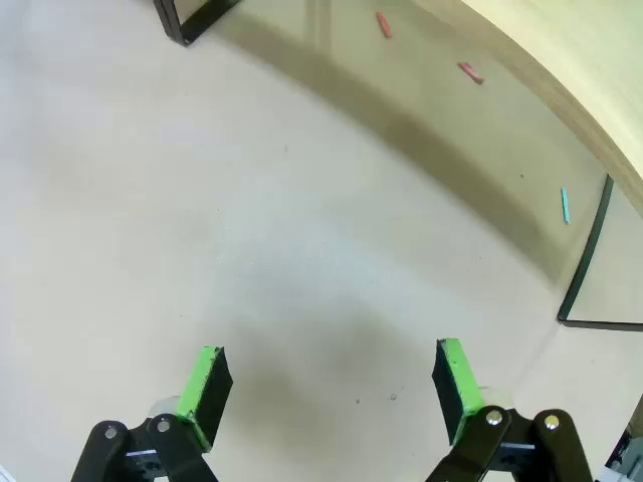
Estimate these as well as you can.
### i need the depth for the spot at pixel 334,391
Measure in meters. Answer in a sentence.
The spot at pixel 334,391 is at a depth of 0.239 metres.

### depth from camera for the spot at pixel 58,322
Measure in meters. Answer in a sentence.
From where the picture was taken, the spot at pixel 58,322 is about 0.220 metres away.

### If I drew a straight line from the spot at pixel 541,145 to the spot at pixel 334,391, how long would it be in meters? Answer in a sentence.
The real-world distance between the spot at pixel 541,145 and the spot at pixel 334,391 is approximately 0.276 metres.

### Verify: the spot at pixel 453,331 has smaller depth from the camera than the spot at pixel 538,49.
No.

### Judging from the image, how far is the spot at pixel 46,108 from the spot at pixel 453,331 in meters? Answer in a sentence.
distance from the spot at pixel 46,108 to the spot at pixel 453,331 is roughly 0.384 metres

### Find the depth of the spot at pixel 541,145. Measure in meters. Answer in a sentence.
The camera sees the spot at pixel 541,145 at a depth of 0.280 metres.

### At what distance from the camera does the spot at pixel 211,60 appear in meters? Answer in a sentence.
The spot at pixel 211,60 is at a depth of 0.252 metres.

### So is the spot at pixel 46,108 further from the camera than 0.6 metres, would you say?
No.

